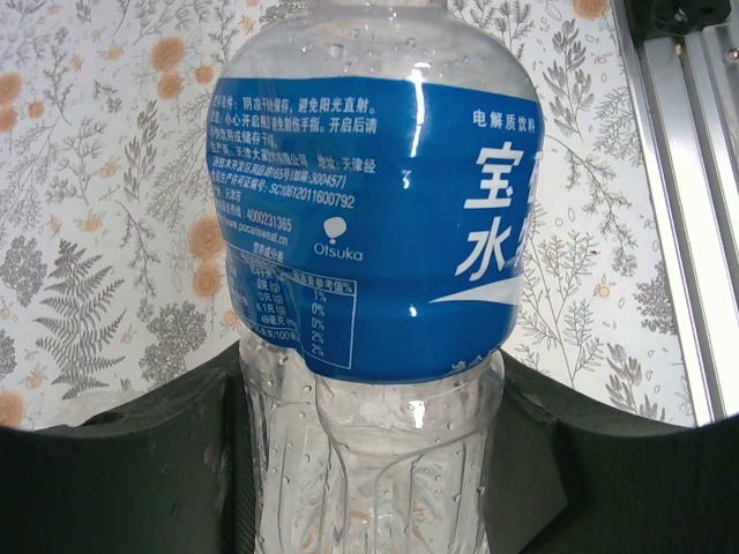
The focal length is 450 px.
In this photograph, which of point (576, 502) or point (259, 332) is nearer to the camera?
point (576, 502)

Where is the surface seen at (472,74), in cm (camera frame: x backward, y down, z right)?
(-6.5, -2.9, 1.6)

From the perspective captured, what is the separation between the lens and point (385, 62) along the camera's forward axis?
2.46 inches

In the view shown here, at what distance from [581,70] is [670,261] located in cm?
17.4

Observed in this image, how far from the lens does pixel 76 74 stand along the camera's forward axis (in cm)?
49.1

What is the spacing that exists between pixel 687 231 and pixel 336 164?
36.5 cm

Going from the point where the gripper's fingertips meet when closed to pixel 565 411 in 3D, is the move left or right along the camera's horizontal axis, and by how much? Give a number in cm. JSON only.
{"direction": "right", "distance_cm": 3.3}

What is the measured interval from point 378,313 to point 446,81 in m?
0.034

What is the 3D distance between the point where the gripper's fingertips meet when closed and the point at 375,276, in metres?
0.084

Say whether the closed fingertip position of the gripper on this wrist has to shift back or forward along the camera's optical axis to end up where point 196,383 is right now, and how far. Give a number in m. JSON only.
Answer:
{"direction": "back", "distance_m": 0.054}

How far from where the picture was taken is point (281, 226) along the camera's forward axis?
2.82 inches

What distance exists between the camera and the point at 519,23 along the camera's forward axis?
1.303ft

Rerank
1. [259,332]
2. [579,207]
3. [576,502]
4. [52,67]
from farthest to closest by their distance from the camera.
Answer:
[52,67], [579,207], [259,332], [576,502]

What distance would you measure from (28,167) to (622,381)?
23.49 inches

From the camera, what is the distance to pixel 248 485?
0.360 feet

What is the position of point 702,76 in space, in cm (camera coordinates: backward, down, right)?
(-35.6, -16.0, 26.8)

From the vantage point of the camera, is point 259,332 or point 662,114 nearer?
point 259,332

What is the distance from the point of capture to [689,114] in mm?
352

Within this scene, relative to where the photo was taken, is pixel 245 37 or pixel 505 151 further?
pixel 245 37

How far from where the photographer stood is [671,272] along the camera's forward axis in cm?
33.1

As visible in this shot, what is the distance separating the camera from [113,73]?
0.481 metres

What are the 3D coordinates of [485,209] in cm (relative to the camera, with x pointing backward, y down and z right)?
(-6.8, -1.0, 1.8)

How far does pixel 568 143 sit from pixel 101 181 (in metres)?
0.441

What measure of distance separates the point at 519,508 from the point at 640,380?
29.1 centimetres

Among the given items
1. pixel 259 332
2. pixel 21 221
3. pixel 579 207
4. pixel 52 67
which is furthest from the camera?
pixel 52 67

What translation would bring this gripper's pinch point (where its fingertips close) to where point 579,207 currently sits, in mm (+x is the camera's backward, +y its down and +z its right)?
(-204, -74, 167)

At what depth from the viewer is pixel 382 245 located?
0.216 ft
